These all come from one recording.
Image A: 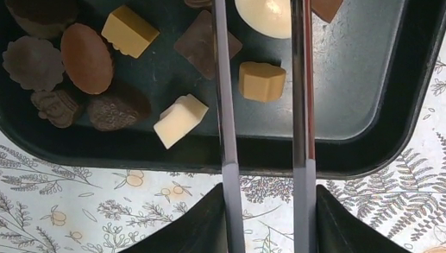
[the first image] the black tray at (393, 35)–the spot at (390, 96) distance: 3.7 centimetres
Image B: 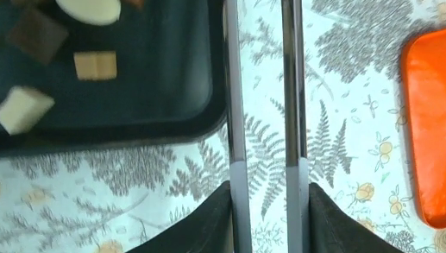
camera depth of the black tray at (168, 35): 27.9 centimetres
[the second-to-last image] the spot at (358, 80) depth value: 22.1 centimetres
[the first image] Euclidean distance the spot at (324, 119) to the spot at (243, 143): 5.5 centimetres
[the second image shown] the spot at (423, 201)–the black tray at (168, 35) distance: 26.9 centimetres
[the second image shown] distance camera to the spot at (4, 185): 28.1 centimetres
